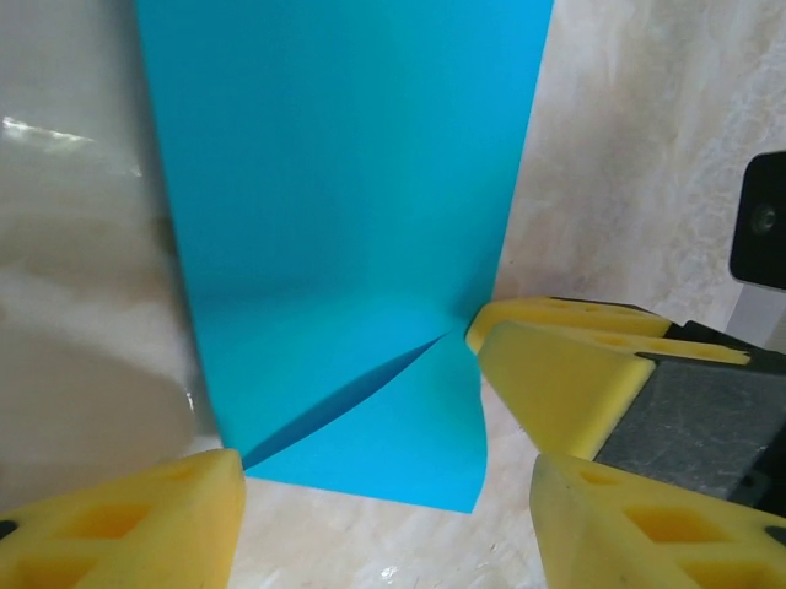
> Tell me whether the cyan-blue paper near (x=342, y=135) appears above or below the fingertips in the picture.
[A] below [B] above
B
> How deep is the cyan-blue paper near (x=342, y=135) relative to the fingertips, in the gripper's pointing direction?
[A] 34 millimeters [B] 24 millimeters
A
